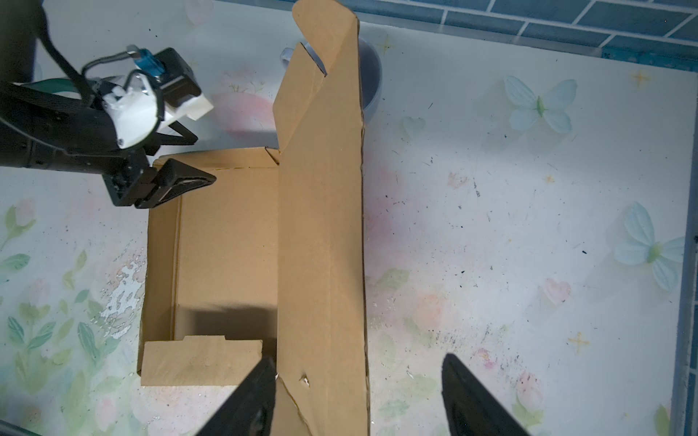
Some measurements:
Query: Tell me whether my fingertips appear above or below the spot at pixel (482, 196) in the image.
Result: below
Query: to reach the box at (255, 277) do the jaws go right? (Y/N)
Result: N
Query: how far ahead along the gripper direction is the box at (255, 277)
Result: about 234 millimeters
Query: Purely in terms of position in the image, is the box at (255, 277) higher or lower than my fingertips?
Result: higher
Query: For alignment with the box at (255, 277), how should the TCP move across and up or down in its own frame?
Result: left by 148 millimeters; down by 143 millimeters
